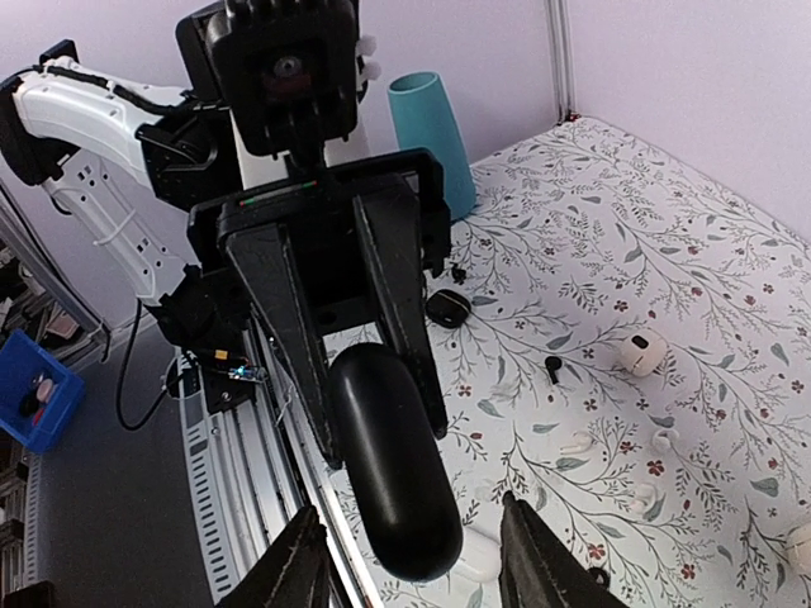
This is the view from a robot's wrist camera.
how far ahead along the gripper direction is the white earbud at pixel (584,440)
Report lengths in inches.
approx. 8.5 in
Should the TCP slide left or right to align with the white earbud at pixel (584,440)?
right
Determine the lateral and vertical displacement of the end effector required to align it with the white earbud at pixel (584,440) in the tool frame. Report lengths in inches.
right: 6.6 in; down: 7.4 in
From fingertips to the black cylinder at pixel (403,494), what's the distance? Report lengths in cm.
approx. 1.0 cm
